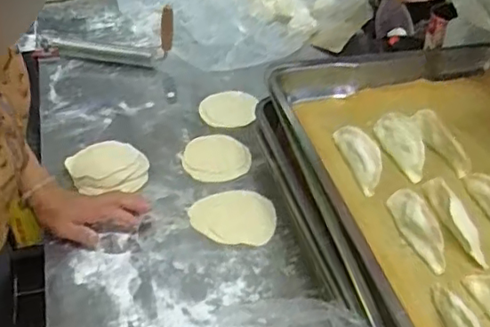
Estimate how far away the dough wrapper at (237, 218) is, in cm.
88.3
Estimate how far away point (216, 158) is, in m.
0.977
